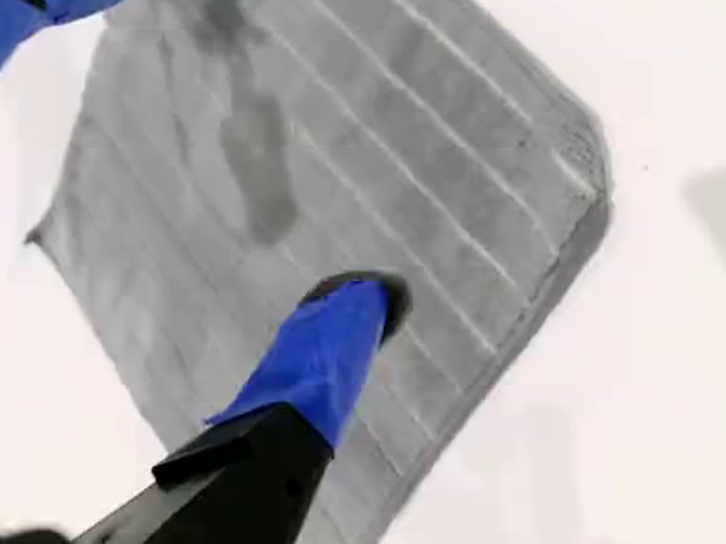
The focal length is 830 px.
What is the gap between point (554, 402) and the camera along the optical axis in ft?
0.893

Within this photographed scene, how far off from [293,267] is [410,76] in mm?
96

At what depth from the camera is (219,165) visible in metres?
0.370

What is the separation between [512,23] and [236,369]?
19.7 cm

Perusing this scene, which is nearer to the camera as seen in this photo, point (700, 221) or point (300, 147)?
point (700, 221)

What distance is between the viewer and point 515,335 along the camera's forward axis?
0.277 m

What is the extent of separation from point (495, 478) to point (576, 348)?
5.8 cm

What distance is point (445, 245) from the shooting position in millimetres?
290

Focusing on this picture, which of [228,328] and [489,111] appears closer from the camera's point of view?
[489,111]

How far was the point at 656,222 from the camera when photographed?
0.241m

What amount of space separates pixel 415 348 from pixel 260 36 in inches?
5.64

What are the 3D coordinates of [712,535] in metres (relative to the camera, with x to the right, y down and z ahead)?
(0.100, 0.075, 0.240)

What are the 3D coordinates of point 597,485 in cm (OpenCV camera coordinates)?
(7.4, 6.7, 26.4)

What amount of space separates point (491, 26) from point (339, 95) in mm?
69

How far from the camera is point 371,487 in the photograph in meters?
0.329

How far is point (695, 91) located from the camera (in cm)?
22.7

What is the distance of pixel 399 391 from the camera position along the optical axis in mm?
312

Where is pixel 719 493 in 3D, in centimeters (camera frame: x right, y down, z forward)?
(10.1, 6.3, 23.7)

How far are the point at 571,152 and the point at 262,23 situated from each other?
0.150 m

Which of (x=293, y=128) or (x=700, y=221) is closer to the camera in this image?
(x=700, y=221)

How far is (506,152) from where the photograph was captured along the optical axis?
0.270 metres
